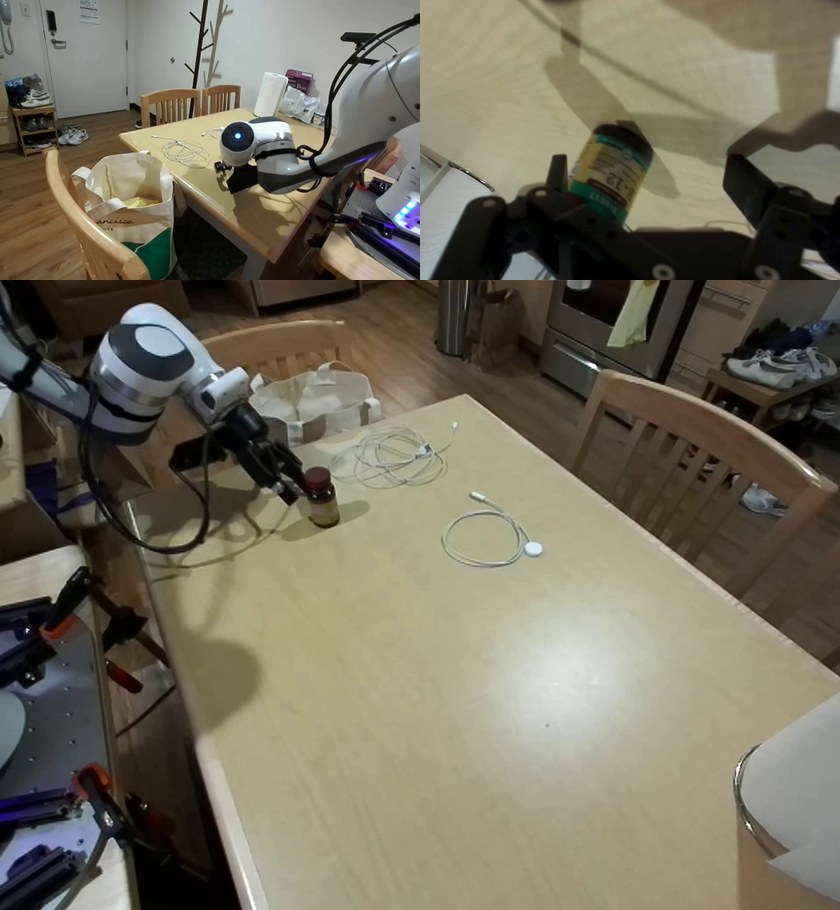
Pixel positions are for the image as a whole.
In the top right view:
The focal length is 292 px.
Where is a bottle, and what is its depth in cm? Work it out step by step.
Pixel: (611, 172)
Edge pixels: (581, 153), (641, 183)
Size in the image = √((641 - 581)² + (183 - 153)²) = 67 px
True size ≈ 4.3 cm
Distance from the camera = focal length · true size / size in the image = 292 · 4.3 / 67 = 18.7 cm
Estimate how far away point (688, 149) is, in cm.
18.6
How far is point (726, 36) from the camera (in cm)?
11.1
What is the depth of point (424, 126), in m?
0.536
